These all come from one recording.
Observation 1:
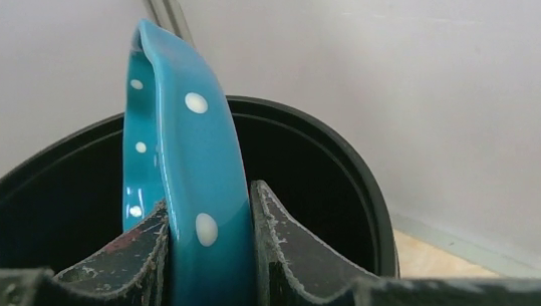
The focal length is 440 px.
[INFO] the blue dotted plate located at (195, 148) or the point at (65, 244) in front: the blue dotted plate located at (195, 148)
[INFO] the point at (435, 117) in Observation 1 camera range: 42cm
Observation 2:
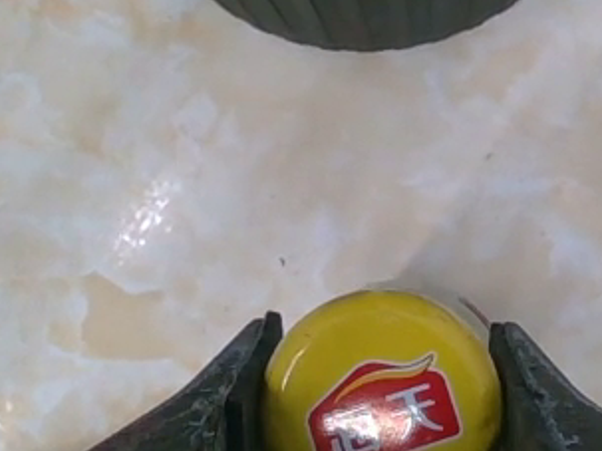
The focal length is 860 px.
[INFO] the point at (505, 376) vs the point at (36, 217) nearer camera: the point at (505, 376)
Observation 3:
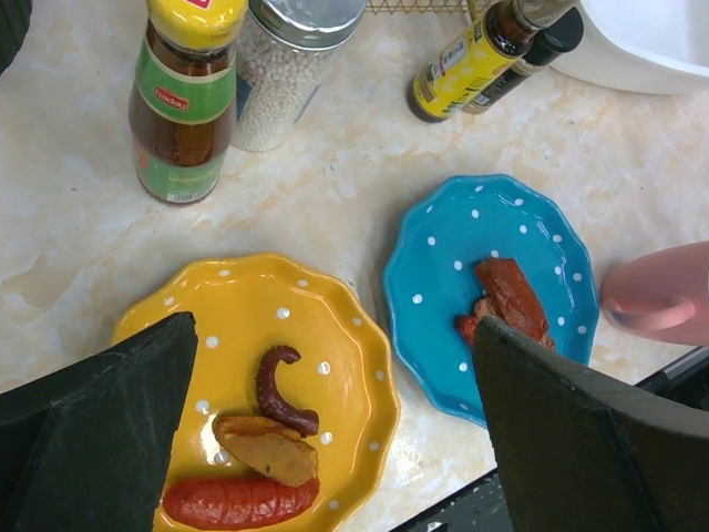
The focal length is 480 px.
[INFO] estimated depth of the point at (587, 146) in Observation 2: 30cm
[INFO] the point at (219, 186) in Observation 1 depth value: 11cm
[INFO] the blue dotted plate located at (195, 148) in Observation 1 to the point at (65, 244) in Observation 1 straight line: 21cm
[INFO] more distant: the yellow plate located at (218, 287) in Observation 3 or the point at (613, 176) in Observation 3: the point at (613, 176) in Observation 3
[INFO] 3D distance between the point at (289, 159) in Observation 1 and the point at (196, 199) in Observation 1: 15cm
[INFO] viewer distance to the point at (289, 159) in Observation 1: 25cm
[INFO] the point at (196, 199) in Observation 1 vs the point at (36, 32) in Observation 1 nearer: the point at (196, 199) in Observation 1
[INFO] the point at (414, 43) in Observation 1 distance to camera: 38cm
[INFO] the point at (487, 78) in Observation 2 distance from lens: 31cm
